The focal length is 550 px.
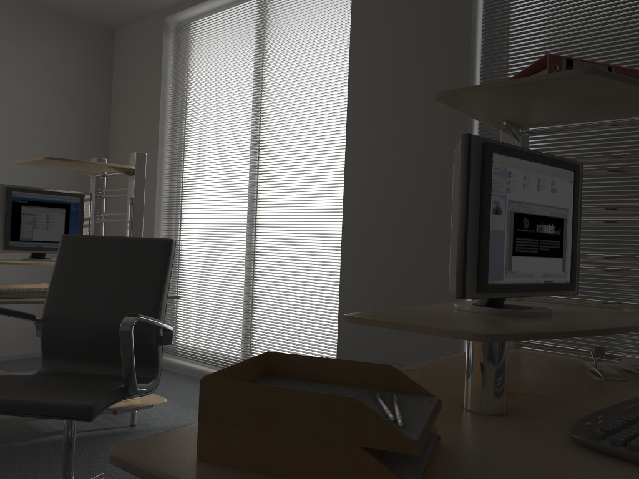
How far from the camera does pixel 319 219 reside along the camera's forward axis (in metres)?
3.75

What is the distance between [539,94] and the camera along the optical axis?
4.72 feet

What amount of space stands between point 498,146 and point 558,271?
16.2 inches

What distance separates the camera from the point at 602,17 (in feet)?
8.38

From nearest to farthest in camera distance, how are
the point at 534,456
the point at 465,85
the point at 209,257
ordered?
the point at 534,456
the point at 465,85
the point at 209,257

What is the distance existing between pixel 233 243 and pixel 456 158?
3.18 m

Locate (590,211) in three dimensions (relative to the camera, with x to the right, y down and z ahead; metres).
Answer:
(0.84, -0.09, 1.72)

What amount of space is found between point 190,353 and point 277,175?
5.39ft

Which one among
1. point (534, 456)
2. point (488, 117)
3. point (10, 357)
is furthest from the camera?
point (10, 357)

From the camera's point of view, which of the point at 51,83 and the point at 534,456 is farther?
the point at 51,83

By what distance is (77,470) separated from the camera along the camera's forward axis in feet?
8.06

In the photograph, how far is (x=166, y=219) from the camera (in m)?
4.76

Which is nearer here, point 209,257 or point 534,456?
point 534,456

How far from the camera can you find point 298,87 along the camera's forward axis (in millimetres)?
3793

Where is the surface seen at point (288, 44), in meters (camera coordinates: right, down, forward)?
(-0.22, -1.36, 3.87)

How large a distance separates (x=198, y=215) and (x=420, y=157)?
2.22 metres

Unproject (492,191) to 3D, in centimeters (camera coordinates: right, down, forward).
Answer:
(40, -11, 129)

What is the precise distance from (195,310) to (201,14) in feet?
8.05

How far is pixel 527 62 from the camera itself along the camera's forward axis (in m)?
2.76

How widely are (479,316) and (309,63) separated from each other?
281 cm

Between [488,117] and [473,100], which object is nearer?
[473,100]

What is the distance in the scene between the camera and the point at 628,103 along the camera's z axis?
149cm

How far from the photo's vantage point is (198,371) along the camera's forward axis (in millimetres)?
4223
